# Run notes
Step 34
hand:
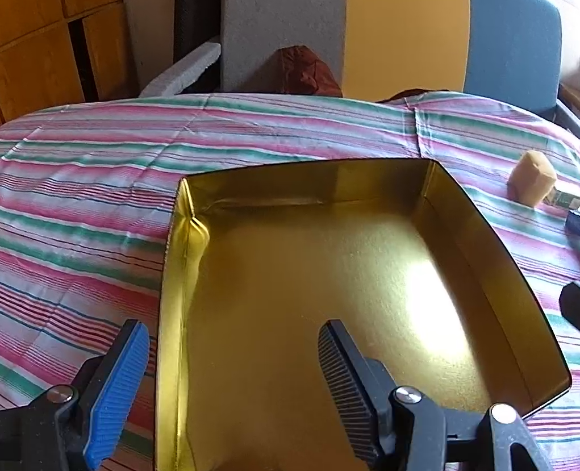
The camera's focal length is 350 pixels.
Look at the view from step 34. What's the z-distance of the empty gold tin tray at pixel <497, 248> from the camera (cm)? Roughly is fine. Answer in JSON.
{"value_cm": 27}
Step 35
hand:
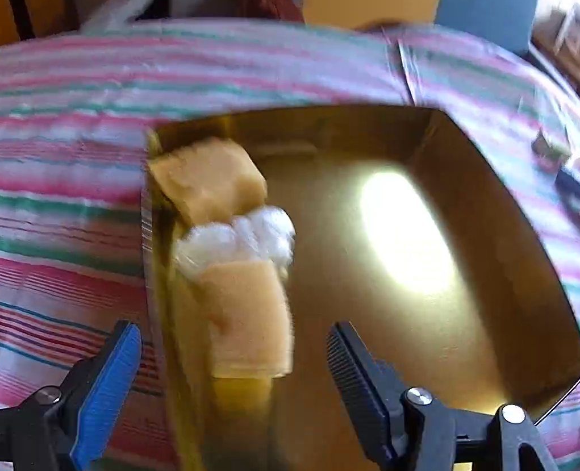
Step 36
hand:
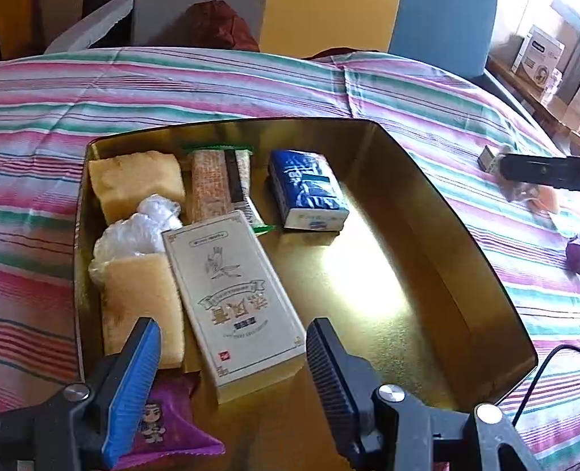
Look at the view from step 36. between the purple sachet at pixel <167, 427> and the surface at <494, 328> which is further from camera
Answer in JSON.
{"value": "surface at <494, 328>"}
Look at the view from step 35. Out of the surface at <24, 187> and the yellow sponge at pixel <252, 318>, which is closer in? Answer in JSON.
{"value": "yellow sponge at pixel <252, 318>"}
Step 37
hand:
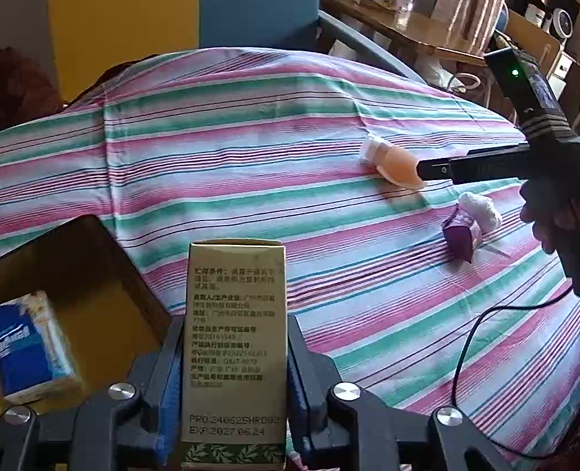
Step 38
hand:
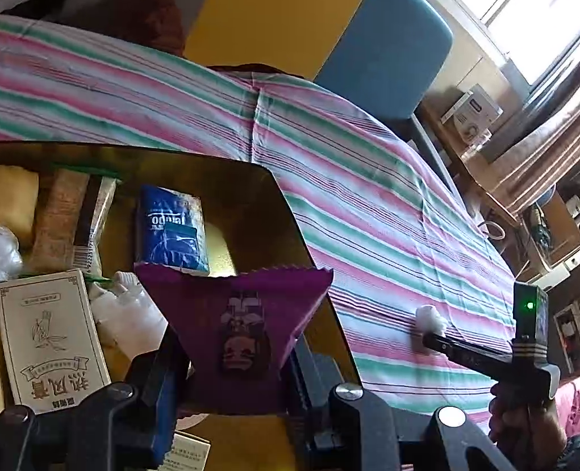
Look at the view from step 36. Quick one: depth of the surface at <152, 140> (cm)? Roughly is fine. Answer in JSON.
{"value_cm": 27}
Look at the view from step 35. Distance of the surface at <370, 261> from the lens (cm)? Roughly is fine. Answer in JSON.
{"value_cm": 26}
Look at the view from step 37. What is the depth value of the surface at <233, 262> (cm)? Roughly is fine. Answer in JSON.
{"value_cm": 11}
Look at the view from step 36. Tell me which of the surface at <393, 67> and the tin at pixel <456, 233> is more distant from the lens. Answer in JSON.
{"value": "surface at <393, 67>"}
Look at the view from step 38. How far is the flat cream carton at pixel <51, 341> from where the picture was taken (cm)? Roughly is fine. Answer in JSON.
{"value_cm": 14}
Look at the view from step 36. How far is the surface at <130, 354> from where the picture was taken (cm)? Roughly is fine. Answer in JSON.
{"value_cm": 9}
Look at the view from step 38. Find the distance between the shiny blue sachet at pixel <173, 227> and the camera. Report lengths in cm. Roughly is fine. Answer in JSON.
{"value_cm": 24}
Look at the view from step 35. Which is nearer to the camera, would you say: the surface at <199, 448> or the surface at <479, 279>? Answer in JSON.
{"value": "surface at <199, 448>"}
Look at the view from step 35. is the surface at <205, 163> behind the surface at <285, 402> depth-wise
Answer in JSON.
{"value": true}
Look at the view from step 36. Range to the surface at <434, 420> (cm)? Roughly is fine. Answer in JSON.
{"value_cm": 7}
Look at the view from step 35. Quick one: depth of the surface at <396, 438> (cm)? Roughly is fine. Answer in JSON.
{"value_cm": 7}
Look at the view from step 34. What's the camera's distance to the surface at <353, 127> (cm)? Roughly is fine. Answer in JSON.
{"value_cm": 50}
